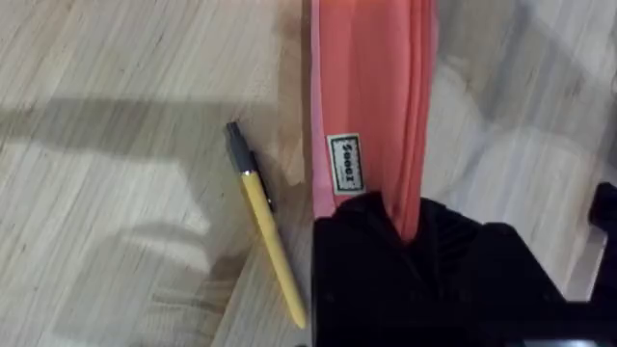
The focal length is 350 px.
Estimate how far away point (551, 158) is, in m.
0.337
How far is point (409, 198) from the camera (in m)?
0.166
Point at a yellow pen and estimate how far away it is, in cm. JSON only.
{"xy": [243, 157], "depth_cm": 22.1}
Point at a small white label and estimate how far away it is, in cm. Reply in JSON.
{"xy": [343, 144], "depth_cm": 19.0}
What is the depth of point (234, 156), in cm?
22.1
